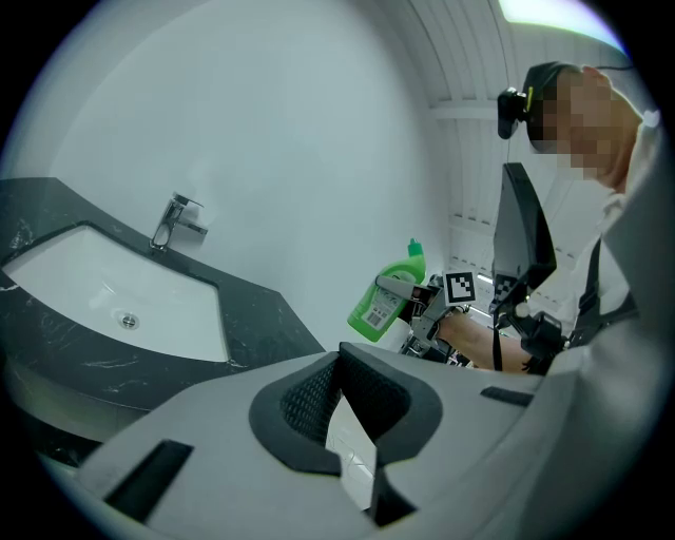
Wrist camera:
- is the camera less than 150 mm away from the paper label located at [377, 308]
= No.
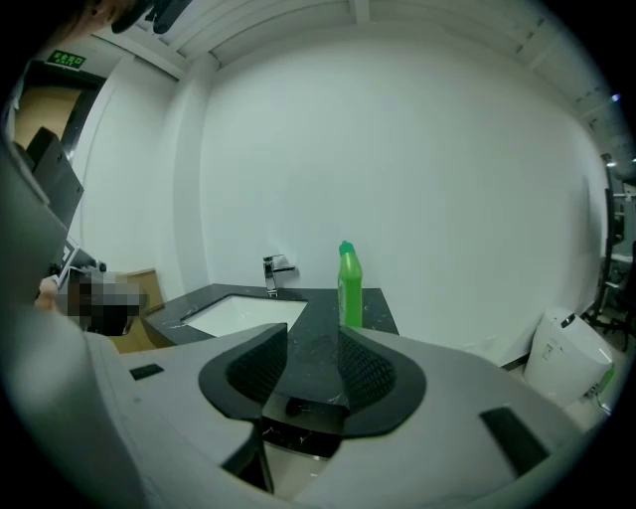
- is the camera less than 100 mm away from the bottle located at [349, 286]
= No.
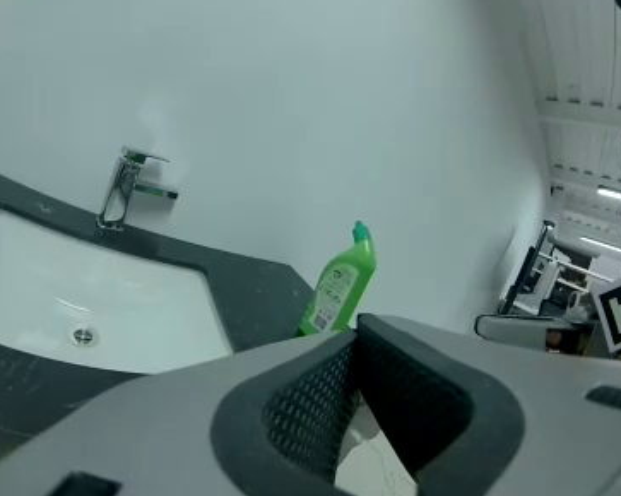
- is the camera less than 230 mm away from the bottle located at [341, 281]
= No.
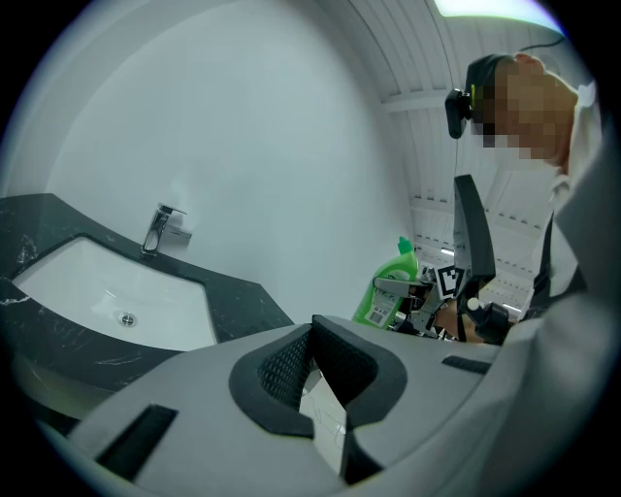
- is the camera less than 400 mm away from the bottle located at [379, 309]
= Yes.
